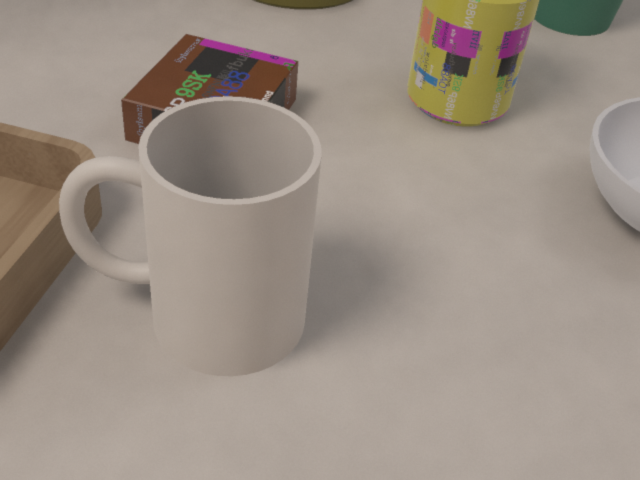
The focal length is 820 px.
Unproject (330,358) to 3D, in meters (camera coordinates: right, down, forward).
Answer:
(0.005, 0.053, 0.366)

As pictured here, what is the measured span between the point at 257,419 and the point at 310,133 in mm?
119

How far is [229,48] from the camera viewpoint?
19.80 inches

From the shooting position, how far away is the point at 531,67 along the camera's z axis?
0.574 m

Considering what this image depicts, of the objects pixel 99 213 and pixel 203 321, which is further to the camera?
pixel 99 213

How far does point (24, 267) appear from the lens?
35.7 centimetres

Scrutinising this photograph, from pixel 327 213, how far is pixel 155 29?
0.221 m

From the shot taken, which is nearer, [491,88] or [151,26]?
[491,88]

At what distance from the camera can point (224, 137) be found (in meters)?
0.350

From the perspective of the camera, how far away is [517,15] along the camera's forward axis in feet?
1.508

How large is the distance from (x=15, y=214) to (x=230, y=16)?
25.0cm

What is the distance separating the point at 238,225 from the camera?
0.972 feet

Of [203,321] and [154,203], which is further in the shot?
[203,321]

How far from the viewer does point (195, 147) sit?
34.8 centimetres

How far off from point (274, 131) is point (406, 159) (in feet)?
0.509

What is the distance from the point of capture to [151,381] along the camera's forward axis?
349mm

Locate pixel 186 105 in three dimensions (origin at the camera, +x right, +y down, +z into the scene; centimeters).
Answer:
(-5.4, -5.5, 33.3)

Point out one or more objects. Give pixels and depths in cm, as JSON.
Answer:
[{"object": "mug", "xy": [215, 246], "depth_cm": 30.3}]
